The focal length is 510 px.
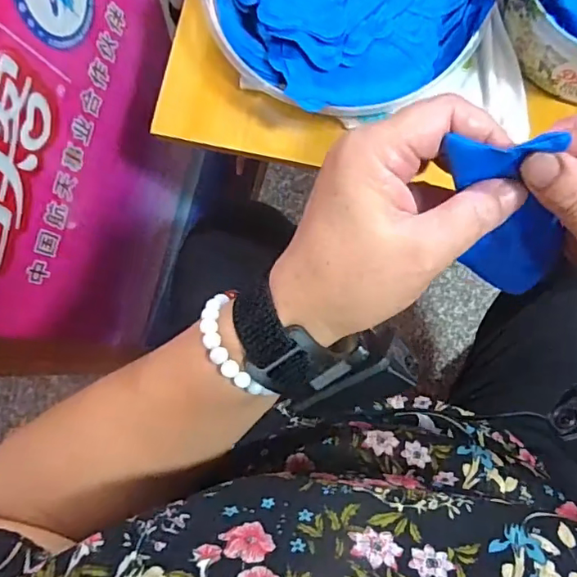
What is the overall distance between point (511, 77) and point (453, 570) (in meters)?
0.391

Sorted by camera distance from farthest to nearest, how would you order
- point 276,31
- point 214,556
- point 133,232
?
1. point 133,232
2. point 276,31
3. point 214,556

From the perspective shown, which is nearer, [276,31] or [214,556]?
[214,556]

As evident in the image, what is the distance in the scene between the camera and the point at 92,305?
634mm

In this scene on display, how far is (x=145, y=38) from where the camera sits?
2.008 feet

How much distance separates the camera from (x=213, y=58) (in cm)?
49.9

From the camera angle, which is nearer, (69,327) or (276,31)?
(276,31)

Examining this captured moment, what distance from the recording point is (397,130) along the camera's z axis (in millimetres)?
211

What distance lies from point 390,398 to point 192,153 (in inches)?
18.05

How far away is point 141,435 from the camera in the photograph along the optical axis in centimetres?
27.1

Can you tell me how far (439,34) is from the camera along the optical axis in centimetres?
43.3

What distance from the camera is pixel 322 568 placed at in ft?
0.632

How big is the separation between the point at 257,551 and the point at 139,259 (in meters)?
0.536

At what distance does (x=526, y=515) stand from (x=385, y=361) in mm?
100

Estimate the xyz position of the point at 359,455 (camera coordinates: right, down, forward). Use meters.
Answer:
(0.046, 0.103, 0.304)

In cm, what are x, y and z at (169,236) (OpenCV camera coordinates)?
(-14.1, -6.4, 73.4)

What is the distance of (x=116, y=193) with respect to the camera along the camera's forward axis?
0.630 m

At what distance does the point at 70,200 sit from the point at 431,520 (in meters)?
0.476

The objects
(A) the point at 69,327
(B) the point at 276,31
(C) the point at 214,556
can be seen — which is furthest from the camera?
(A) the point at 69,327

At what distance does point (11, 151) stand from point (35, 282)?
0.119 metres

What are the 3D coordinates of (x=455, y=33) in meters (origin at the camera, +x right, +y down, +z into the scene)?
(0.146, -0.214, 0.432)

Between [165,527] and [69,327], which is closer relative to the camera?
[165,527]

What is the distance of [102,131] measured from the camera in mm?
588
